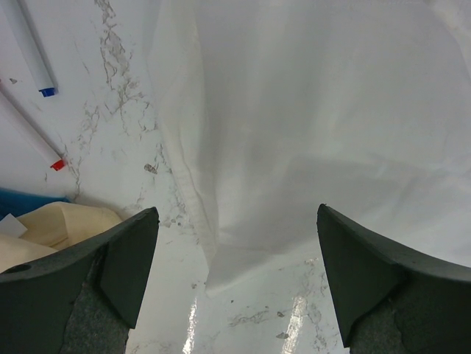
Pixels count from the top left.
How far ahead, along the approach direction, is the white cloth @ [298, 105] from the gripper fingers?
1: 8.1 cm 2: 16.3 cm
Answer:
1
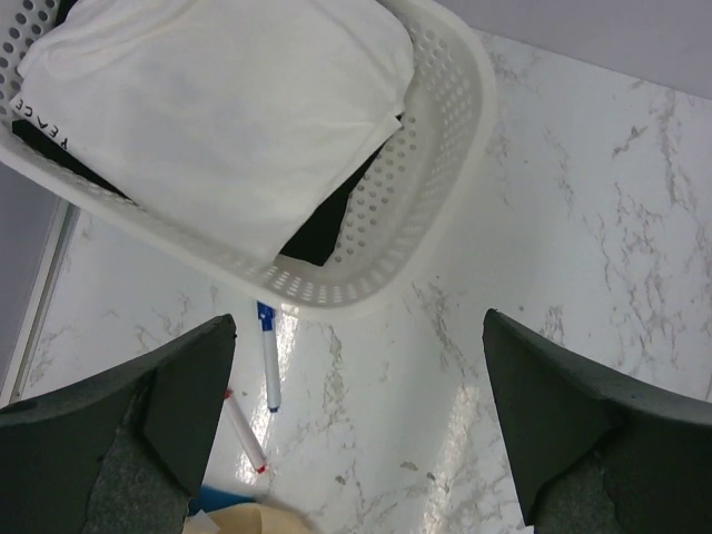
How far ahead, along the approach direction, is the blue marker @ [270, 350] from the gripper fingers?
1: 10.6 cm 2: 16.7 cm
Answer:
1
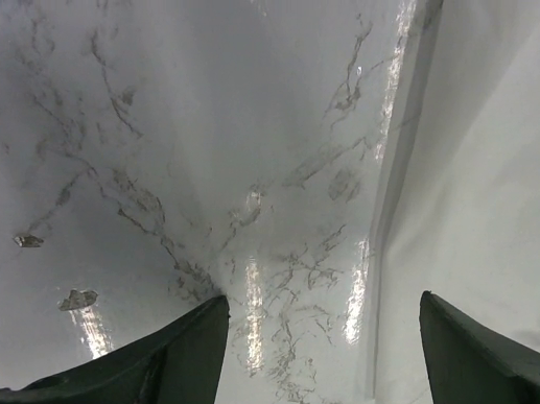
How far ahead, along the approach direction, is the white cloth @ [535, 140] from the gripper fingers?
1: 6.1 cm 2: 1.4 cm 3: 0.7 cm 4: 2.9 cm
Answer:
1
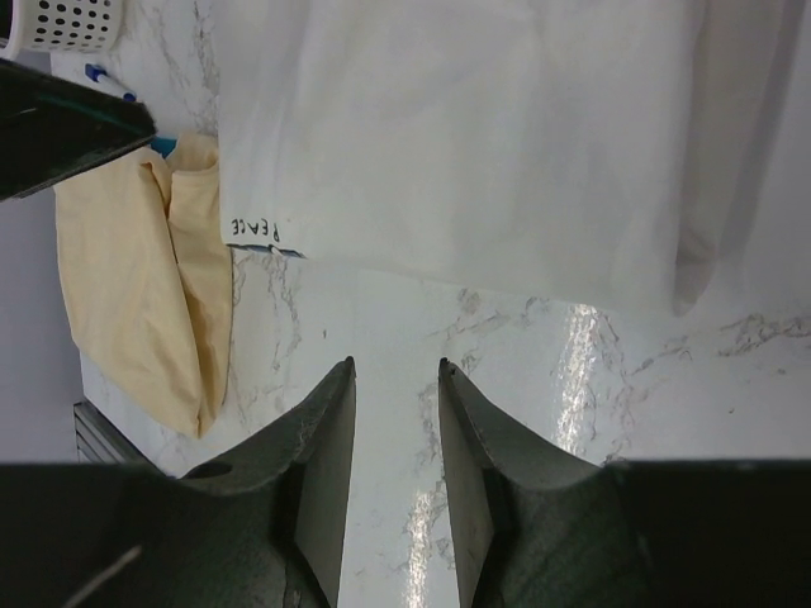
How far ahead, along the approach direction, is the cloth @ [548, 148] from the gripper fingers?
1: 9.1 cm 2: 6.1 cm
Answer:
2
